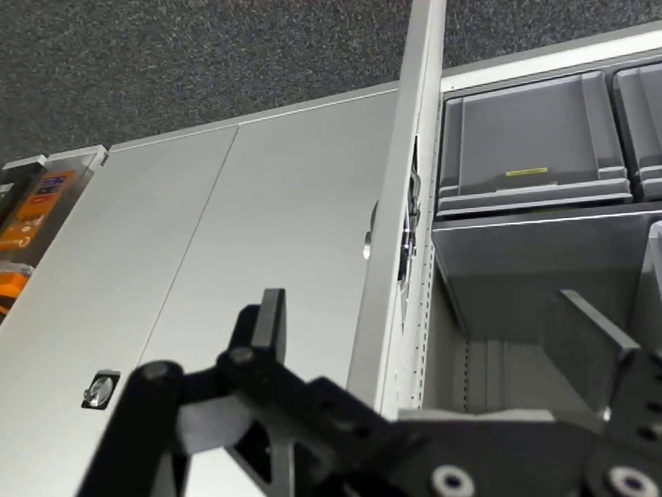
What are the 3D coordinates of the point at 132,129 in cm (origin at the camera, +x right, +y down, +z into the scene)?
(-78.0, -46.7, 183.1)

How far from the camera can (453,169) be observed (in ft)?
3.951

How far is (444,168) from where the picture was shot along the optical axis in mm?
1216

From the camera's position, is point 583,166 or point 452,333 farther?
point 452,333

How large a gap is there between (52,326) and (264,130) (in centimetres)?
88.3

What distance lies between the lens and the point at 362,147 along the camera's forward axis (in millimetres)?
1312

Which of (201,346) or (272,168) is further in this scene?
(272,168)

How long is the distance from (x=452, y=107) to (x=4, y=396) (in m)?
1.473

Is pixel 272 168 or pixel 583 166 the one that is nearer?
pixel 583 166

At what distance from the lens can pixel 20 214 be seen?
71.97 inches

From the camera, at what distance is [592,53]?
4.053 ft

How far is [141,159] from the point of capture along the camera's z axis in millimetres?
1758

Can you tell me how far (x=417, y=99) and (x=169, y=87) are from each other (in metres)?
1.479

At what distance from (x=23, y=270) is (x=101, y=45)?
80.5 cm

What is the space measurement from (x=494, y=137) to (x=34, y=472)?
1.372 metres

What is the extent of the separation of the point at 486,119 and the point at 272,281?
714 mm

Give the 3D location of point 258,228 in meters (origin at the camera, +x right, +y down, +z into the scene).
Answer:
(-0.198, -0.053, 1.276)

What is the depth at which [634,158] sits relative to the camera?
105.6cm

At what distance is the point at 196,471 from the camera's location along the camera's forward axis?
0.927 metres

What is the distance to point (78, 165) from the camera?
1915 mm

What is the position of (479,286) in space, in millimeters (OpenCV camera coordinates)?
(397, 102, 1273)
